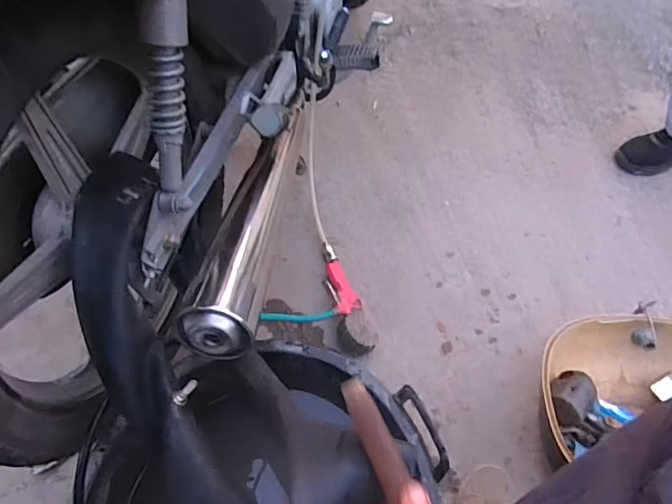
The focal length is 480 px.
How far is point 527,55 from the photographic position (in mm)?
1404

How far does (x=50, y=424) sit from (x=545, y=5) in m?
1.704

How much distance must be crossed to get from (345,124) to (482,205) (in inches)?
15.80

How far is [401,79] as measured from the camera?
4.345 feet

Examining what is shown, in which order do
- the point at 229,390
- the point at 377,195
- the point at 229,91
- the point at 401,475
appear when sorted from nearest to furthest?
1. the point at 401,475
2. the point at 229,390
3. the point at 229,91
4. the point at 377,195

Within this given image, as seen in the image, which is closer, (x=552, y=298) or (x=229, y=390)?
(x=229, y=390)

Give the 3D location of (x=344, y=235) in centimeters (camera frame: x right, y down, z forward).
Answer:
(1.7, -3.5, 101.5)

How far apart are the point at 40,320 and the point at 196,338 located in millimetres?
544

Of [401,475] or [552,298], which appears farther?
[552,298]

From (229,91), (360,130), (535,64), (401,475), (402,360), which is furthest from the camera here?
(535,64)

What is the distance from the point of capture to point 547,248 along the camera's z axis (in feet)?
3.303

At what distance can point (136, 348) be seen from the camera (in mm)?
515

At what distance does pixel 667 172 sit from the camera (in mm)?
1139

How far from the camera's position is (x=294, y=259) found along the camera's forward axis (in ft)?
3.235

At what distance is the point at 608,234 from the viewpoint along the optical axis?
1026mm

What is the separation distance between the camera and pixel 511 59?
139.7 centimetres

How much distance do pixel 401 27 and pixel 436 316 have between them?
985 mm

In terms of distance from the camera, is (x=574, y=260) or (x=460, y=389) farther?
(x=574, y=260)

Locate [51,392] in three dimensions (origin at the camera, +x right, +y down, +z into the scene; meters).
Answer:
(-0.341, 0.168, 0.577)

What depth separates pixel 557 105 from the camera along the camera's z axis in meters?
1.285

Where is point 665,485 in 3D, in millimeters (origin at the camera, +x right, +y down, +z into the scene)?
(239, 170, 350)

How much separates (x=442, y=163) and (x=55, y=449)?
37.12 inches

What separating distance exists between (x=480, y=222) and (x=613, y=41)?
832 mm
